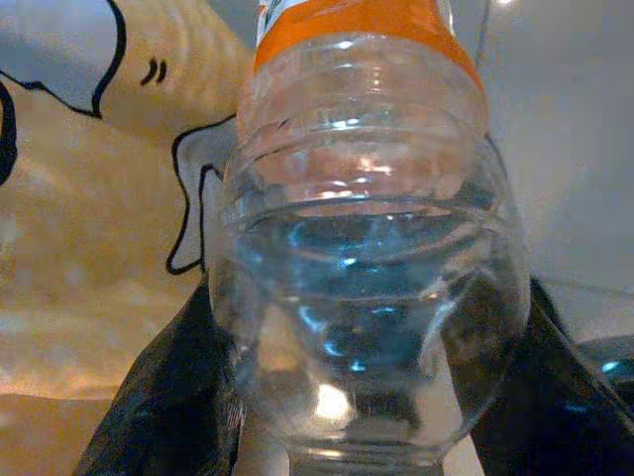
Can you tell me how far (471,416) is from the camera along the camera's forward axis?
0.068 m

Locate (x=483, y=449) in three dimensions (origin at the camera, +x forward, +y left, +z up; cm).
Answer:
(6.9, -2.8, -3.7)

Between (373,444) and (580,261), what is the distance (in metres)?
0.639

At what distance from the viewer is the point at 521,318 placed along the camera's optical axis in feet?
0.234

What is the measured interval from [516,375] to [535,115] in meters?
0.637

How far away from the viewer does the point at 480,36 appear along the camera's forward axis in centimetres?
61.1

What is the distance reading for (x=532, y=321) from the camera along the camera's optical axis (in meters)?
0.071

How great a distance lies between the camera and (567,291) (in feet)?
1.933

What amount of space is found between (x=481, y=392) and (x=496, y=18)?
687mm

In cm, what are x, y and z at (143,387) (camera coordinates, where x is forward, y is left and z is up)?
(6.5, 2.8, -2.4)

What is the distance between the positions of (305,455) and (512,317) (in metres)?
0.044

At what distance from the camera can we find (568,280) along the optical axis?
0.592 metres

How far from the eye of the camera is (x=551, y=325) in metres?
0.070

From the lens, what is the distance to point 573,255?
0.591m

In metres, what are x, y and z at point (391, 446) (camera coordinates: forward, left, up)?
(0.070, -0.012, -0.036)

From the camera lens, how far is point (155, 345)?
0.070m
